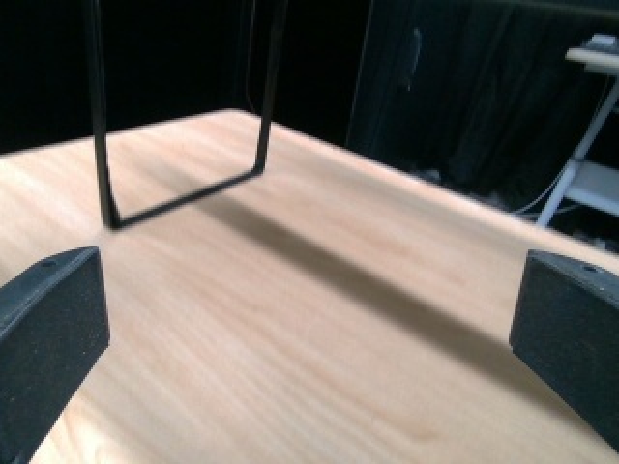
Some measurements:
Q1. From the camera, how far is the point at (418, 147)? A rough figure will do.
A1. Estimated at 208 cm.

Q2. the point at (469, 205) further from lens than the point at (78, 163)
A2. yes

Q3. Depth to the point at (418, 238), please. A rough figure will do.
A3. 42 cm, roughly.

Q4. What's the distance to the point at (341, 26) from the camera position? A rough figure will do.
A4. It's 135 cm away.

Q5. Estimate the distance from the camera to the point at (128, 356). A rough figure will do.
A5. It's 24 cm away.

